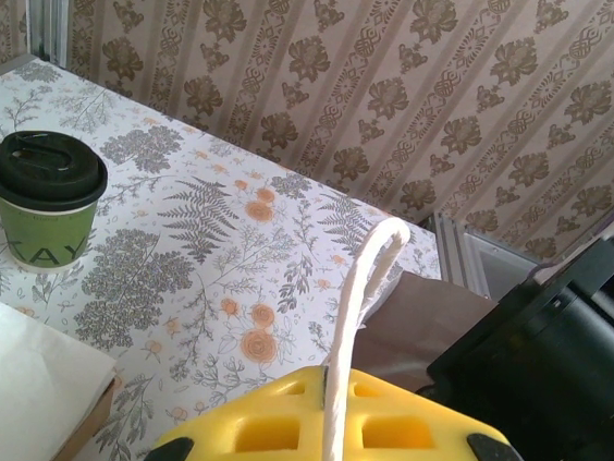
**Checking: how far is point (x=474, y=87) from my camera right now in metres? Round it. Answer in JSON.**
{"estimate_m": 0.66}

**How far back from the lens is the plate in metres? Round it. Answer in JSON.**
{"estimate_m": null}

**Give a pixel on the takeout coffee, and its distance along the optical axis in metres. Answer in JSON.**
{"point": [45, 199], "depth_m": 0.34}

